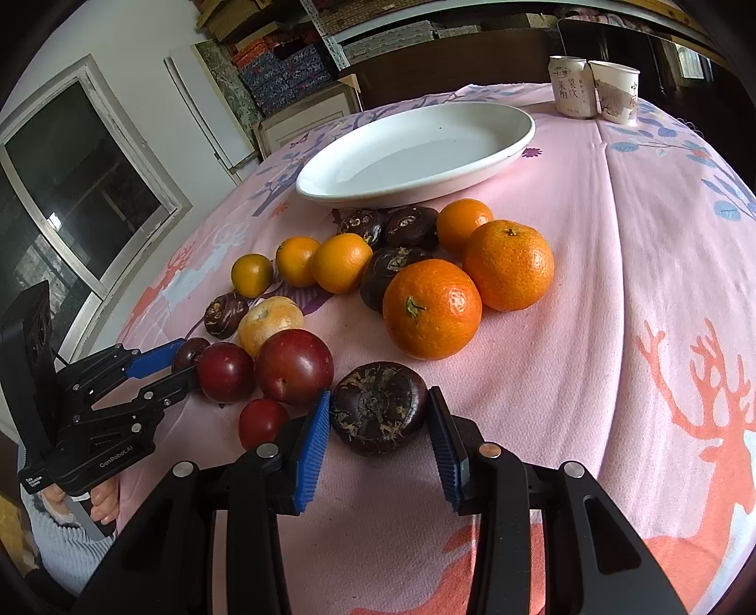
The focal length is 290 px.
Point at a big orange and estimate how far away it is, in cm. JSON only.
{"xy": [431, 302], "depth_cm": 11.2}
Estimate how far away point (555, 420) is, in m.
0.097
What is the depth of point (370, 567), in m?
0.085
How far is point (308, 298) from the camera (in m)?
0.208
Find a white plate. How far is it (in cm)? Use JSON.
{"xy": [426, 152], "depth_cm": 27.8}
